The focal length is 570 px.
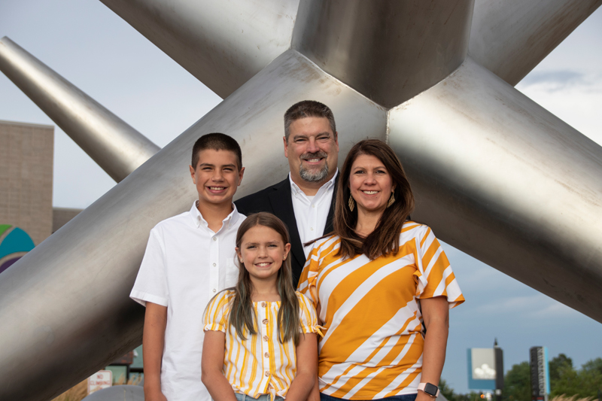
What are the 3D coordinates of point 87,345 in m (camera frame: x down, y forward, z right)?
(0.75, 2.98, -1.11)

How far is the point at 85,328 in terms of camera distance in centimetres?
294

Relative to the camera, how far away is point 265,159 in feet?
11.4

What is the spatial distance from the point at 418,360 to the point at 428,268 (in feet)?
1.23

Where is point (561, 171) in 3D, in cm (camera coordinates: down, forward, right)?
(-17, 333, 151)

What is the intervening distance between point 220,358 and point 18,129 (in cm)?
3508

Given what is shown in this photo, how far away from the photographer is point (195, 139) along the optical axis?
3.46 metres

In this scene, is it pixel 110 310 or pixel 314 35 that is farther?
pixel 314 35

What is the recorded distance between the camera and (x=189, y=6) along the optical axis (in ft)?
14.6

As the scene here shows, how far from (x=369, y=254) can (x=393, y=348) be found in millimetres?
393

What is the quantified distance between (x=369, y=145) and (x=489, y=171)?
1.14 m

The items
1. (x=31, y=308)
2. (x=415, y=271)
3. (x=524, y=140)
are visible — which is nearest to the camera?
(x=415, y=271)

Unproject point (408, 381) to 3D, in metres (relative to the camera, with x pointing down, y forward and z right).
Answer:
(0.71, 2.26, 0.43)

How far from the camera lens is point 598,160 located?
3.41m

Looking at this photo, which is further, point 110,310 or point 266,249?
point 110,310

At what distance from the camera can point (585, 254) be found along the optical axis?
10.6 ft

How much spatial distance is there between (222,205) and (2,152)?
34537mm

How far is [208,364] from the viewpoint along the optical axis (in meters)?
2.37

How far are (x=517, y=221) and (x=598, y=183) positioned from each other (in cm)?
50

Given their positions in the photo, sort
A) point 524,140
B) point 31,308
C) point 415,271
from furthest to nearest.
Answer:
1. point 524,140
2. point 31,308
3. point 415,271

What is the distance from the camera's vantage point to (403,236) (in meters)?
2.45

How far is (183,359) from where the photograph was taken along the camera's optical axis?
2508 mm

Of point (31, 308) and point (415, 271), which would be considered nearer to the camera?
point (415, 271)
